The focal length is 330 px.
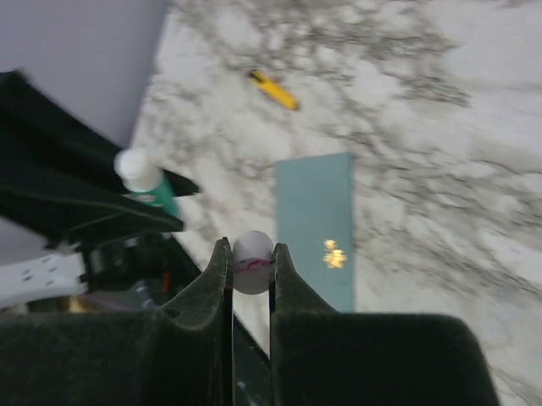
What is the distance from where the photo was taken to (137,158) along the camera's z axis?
169mm

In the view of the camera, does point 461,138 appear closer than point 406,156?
Yes

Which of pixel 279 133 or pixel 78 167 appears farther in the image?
pixel 279 133

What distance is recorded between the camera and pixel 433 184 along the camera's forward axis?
308 millimetres

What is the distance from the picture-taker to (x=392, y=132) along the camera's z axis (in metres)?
0.333

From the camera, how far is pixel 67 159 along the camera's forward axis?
0.195 m

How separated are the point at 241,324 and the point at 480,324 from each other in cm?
27.2

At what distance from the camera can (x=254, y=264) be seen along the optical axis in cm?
13.4

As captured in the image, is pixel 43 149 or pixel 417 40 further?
pixel 417 40

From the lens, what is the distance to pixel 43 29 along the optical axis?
1.803 ft

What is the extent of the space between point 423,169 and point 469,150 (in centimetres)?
4.1

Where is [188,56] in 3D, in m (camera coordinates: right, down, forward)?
(-0.146, -0.256, 0.565)

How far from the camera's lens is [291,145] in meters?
0.419

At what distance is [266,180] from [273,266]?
0.343 metres

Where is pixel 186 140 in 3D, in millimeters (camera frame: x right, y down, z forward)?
(-150, -111, 571)

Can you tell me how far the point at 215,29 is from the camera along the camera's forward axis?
1.694 ft

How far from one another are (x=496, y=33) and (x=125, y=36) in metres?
0.617
